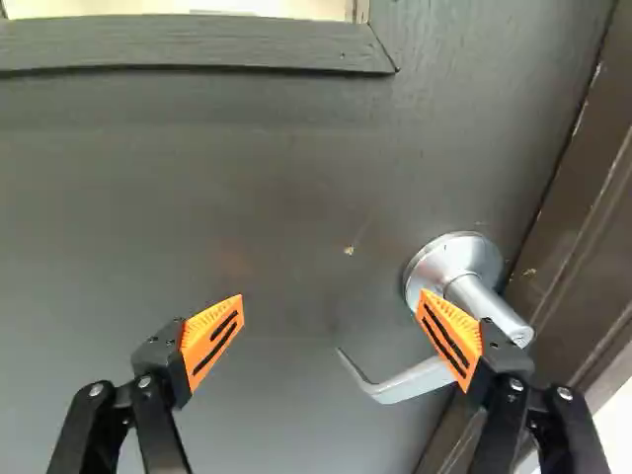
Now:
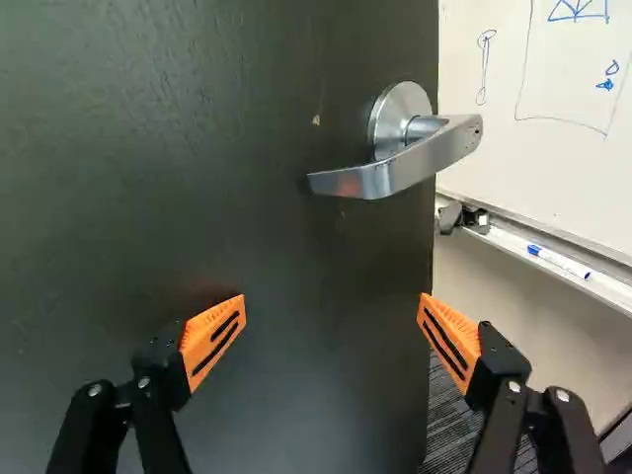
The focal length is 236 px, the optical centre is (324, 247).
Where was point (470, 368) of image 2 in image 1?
on the gripper
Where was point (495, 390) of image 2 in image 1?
on the gripper
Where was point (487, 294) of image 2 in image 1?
hidden
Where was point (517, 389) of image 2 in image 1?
on the gripper
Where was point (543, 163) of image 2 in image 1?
hidden
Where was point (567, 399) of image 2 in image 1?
on the gripper
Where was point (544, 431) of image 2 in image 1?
on the gripper
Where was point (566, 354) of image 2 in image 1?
hidden
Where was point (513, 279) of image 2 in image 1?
hidden
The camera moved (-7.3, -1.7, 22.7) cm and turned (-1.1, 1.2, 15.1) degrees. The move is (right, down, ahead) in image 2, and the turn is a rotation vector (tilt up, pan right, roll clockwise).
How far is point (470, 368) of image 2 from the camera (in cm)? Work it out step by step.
In image 1: it moves with the camera, so can't triangulate
Depth ≈ 11.9 cm
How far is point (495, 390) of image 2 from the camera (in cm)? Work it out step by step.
In image 1: it moves with the camera, so can't triangulate
Depth ≈ 10.5 cm
